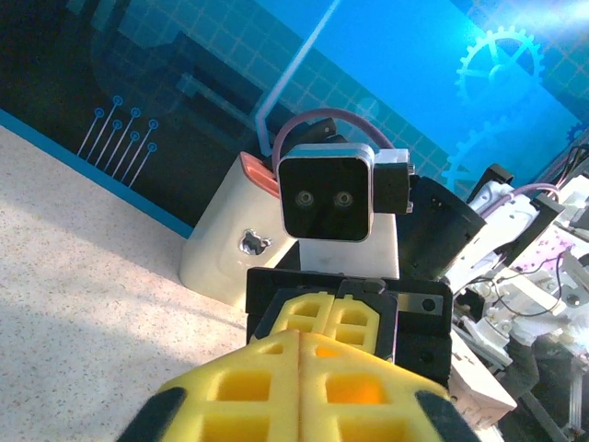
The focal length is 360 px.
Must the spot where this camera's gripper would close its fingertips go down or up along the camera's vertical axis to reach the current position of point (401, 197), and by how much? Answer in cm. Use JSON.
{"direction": "up", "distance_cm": 4.4}

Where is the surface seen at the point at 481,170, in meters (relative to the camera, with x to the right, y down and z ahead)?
(0.369, -0.098, 0.701)

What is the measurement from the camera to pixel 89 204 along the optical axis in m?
0.567

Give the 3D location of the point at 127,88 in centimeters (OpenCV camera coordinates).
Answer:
(-30.3, -23.9, 64.5)

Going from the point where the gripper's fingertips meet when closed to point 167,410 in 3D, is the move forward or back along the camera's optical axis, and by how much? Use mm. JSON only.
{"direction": "back", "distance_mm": 36}

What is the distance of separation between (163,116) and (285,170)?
57.7cm

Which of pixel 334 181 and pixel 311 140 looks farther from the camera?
pixel 311 140

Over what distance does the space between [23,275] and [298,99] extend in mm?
490

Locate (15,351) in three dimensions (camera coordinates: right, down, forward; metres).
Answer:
(-0.254, 0.119, 0.322)

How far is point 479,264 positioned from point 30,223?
0.565 m

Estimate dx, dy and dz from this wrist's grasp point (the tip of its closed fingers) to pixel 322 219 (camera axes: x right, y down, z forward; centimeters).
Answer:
(1.2, -3.5, 7.6)

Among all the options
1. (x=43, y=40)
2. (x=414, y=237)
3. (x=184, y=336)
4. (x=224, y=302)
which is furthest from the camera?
(x=43, y=40)

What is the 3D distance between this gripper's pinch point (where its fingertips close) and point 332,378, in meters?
0.025

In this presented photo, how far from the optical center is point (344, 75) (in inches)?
25.07

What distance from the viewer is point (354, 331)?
13.2 centimetres

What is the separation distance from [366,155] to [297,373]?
109 mm

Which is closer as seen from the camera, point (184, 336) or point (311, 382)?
point (311, 382)

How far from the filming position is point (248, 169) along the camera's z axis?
20.18 inches

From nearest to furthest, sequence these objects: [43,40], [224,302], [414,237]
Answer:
1. [414,237]
2. [224,302]
3. [43,40]

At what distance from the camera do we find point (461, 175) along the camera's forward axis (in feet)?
2.314

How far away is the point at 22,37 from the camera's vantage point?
2.019 feet

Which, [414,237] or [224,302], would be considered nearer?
[414,237]

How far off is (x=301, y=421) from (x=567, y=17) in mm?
819

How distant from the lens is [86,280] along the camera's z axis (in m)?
0.439

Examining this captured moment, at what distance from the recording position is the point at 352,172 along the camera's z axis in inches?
6.15

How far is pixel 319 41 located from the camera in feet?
2.027

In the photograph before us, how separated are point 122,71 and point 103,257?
35.1cm
